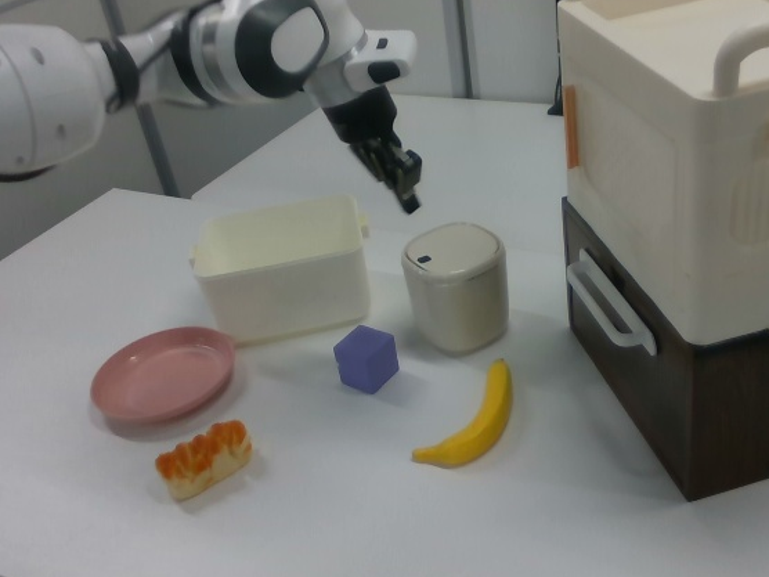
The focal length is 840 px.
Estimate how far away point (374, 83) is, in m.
0.878
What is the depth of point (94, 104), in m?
0.630
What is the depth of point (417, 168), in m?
0.948
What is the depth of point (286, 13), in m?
0.776
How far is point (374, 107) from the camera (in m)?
0.910
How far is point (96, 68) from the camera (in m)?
0.639
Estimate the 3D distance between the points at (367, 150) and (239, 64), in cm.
23.7
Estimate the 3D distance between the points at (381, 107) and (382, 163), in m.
0.073
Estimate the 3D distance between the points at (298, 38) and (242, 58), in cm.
5.8
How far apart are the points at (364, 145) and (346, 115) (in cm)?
7.3
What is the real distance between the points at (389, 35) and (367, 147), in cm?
13.8
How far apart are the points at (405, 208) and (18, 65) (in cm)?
50.6
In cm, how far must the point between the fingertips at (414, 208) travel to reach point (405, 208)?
1.6
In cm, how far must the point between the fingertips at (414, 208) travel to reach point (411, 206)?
2.0
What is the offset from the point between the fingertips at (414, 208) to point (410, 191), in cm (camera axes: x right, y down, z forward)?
-0.4, -1.8, -2.5
